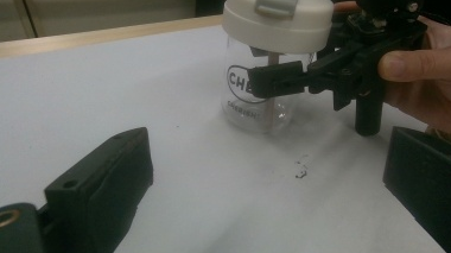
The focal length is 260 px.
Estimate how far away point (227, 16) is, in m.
0.182
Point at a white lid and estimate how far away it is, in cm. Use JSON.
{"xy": [288, 29], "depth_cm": 16.6}
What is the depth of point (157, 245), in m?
0.150
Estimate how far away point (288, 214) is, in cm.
17.9
